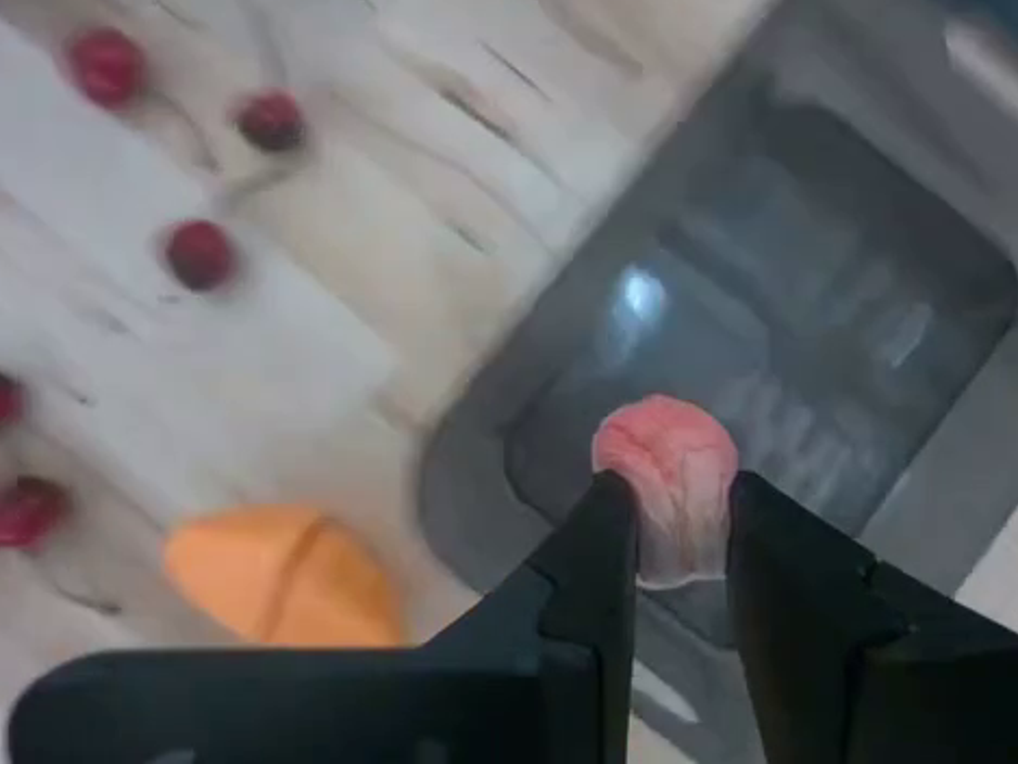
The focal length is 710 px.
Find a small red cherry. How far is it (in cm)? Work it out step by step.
Pixel: (103, 51)
Endpoints: (81, 90), (131, 41)
Size in the image = √((131 − 81)² + (90 − 41)²) = 70 px
True size ≈ 2.3 cm
Distance from the camera = focal length × true size / size in the image = 710 × 2.3 / 70 = 23.3 cm
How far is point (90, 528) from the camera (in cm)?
23.6
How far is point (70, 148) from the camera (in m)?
0.240
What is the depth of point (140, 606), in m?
0.236
